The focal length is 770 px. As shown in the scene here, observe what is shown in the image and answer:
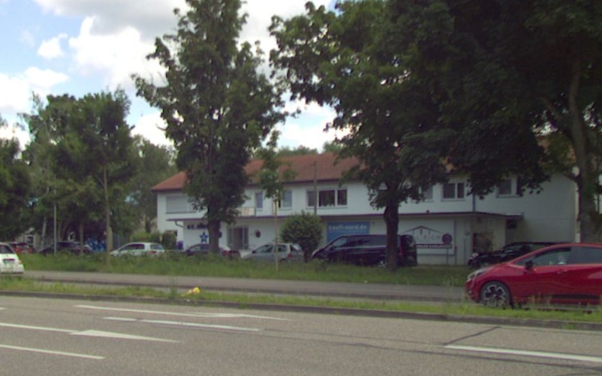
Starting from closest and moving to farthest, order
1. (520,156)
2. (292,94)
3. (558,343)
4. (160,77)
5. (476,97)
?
(558,343) → (476,97) → (520,156) → (292,94) → (160,77)

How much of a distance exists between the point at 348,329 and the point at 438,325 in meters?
1.52

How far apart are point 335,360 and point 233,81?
3571 cm

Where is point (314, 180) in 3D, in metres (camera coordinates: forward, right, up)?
(61.93, 0.93, 0.57)

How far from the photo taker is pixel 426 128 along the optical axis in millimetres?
32833

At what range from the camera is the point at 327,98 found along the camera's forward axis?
36918 millimetres

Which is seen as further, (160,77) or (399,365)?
(160,77)

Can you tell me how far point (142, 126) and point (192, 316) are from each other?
27.3 meters

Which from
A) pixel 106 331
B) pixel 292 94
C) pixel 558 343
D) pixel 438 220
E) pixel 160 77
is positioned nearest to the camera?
pixel 558 343

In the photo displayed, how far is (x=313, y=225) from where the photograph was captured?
50.4 metres

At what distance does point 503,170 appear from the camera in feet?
82.6

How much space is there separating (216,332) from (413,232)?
126 ft

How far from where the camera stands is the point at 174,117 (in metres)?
39.6

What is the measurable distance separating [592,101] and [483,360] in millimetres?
14647

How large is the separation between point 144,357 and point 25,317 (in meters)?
5.35

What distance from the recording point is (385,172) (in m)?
31.9

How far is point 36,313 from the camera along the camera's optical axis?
46.1 feet

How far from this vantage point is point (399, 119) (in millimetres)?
30715

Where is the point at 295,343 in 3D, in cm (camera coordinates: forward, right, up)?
(1033, -8, -200)

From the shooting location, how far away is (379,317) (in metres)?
13.9

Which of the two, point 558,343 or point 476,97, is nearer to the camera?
point 558,343

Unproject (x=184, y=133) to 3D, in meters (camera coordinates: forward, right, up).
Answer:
(40.41, -6.14, 2.77)

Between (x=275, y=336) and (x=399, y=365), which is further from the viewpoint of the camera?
(x=275, y=336)
